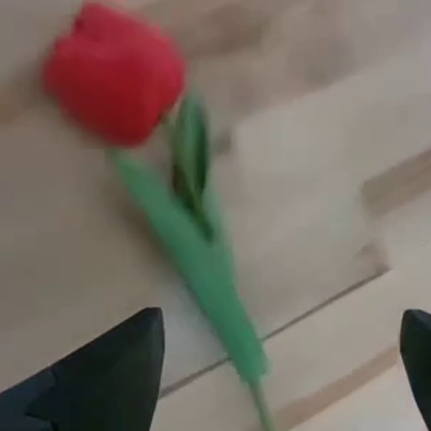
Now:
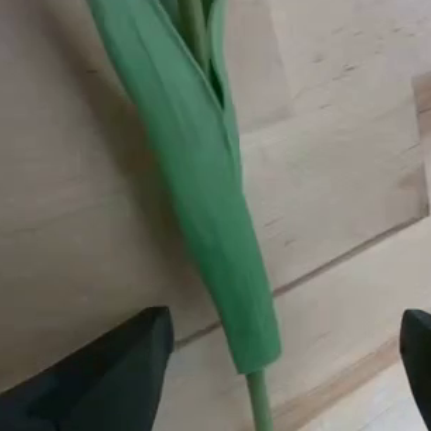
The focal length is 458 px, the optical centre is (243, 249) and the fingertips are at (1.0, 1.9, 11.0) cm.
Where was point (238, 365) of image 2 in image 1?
[242, 375]
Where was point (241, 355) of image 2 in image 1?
[243, 366]
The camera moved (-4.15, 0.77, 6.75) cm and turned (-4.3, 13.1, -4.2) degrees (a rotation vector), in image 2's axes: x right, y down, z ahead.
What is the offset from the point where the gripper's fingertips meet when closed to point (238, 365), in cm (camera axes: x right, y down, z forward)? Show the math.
Same point in image 1: (242, 375)
Lens distortion: small
With the camera's turn undone = (242, 375) rotated by (4.3, -13.1, 4.2) degrees = (128, 337)
Disparity in x = 128 - 238 = -110 px
Pixels from centre = 128 - 243 = -115 px
Depth = (focal length * move right - pixels from centre * move ahead) / disparity = (458 * (-4.15) - (-115) * 6.75) / (-110) = (-1900.7 - (-776.25)) / (-110) = -1124.45 / (-110) = 10.2 cm
Right of the camera = (x - centre x) * depth / focal length = (238 - 243) * 10.2 / 458 = -0.1 cm
Down from the camera = (y - centre y) * depth / focal length = (365 - 249) * 10.2 / 458 = 2.6 cm
Offset = (right, down, depth) - fingertips = (-0.1, 2.6, 10.2) - (1.0, 1.9, 11.0) = (-1.1, 0.7, -0.8) cm
Would the fingertips close on that exact spot? yes
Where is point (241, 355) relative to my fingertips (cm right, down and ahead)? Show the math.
Same point in image 1: (243, 366)
Lens distortion: small
With the camera's turn undone = (243, 366) rotated by (4.3, -13.1, 4.2) degrees = (130, 328)
Disparity in x = 130 - 241 = -111 px
Pixels from centre = 130 - 243 = -113 px
Depth = (focal length * move right - pixels from centre * move ahead) / disparity = (458 * (-4.15) - (-113) * 6.75) / (-111) = (-1900.7 - (-762.75)) / (-111) = -1137.95 / (-111) = 10.3 cm
Right of the camera = (x - centre x) * depth / focal length = (241 - 243) * 10.3 / 458 = 0.0 cm
Down from the camera = (y - centre y) * depth / focal length = (355 - 249) * 10.3 / 458 = 2.4 cm
Offset = (right, down, depth) - fingertips = (0.0, 2.4, 10.3) - (1.0, 1.9, 11.0) = (-1.0, 0.5, -0.7) cm
Would the fingertips close on that exact spot? yes
